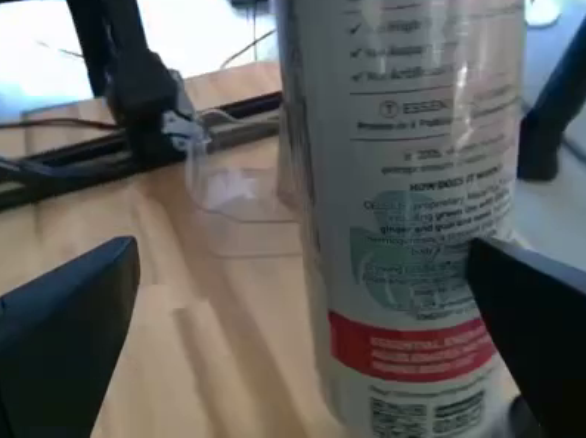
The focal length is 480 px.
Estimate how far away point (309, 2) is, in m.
0.097
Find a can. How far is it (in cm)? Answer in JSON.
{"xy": [400, 3], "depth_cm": 9.0}
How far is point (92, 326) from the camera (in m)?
0.083
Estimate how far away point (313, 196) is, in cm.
11.4
